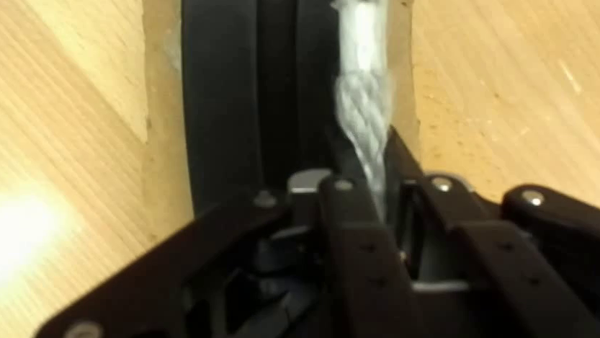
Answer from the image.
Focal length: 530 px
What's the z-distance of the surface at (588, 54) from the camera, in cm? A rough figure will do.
The depth is 25 centimetres.
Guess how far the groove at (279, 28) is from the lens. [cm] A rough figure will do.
Estimated at 17 centimetres.
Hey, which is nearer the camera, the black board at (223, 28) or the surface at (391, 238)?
The surface at (391, 238), I think.
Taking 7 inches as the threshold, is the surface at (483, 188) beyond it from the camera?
yes
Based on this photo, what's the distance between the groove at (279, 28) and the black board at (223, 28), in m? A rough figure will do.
~0.02 metres
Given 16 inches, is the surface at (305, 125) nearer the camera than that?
yes
